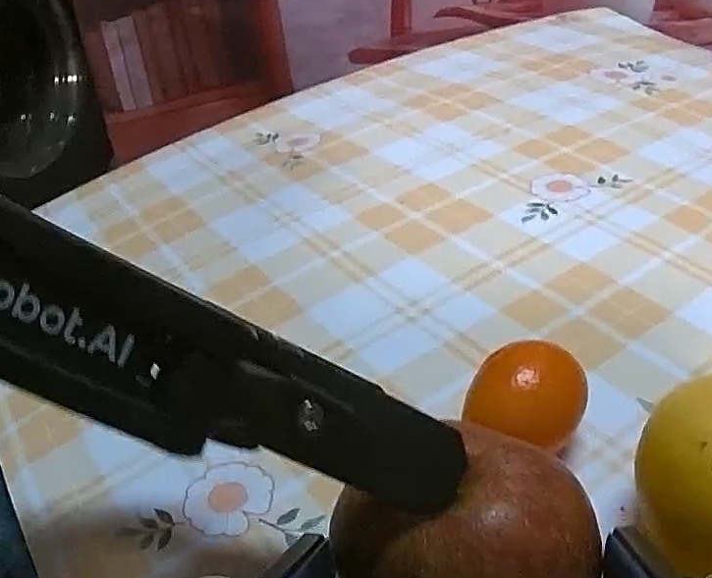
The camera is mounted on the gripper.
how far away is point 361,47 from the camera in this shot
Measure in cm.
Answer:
~71.9 cm
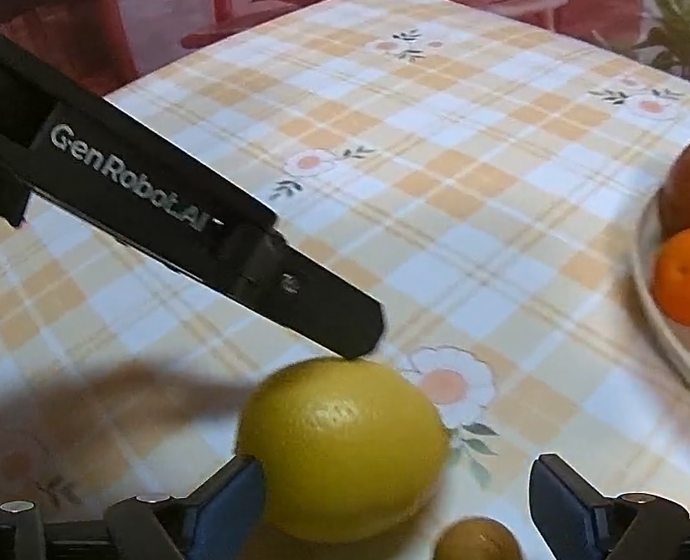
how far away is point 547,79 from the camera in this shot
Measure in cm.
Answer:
~41.4 cm
